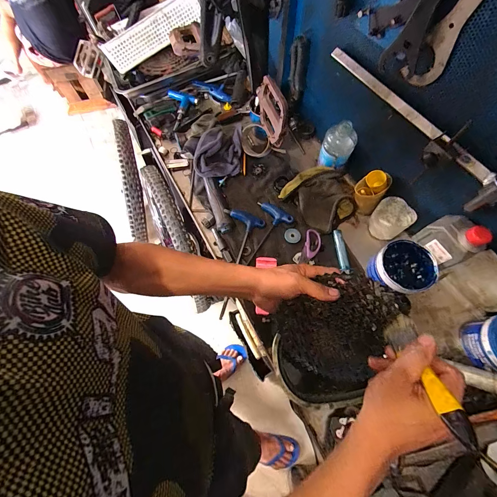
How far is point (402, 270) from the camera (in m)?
0.503
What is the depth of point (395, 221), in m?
0.567
